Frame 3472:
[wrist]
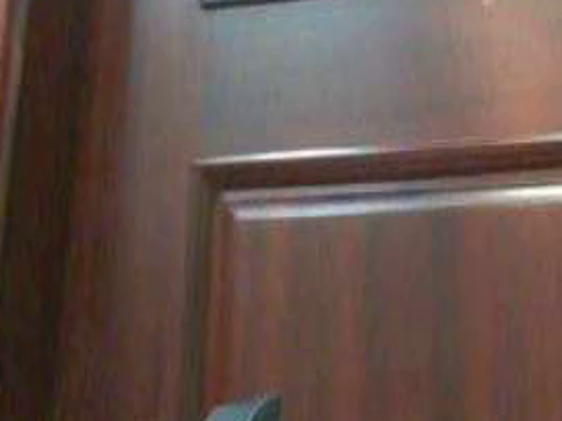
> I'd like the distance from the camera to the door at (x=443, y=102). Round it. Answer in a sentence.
Its depth is about 60 cm.
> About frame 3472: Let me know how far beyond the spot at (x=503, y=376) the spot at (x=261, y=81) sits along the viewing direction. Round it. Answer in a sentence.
Depth difference is 11 cm.
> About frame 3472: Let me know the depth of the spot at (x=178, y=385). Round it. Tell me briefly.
About 62 cm from the camera.
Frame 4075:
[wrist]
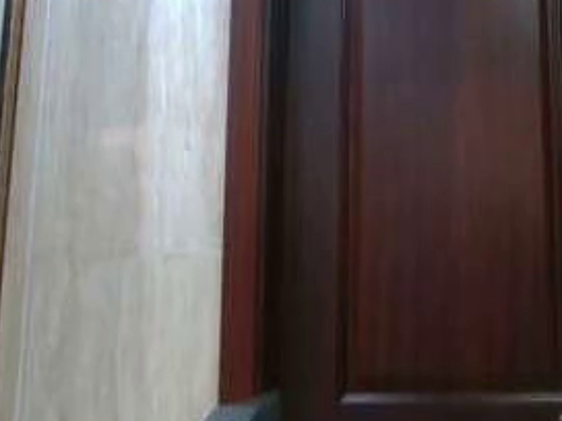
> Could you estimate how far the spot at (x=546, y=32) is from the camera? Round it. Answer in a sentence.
I'd estimate 125 cm.
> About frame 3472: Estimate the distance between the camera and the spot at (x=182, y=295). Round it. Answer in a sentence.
The camera is 64 cm from the spot at (x=182, y=295).
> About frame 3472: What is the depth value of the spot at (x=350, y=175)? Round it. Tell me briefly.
Close to 62 cm.
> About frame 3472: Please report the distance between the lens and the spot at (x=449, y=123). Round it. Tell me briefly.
60 cm.
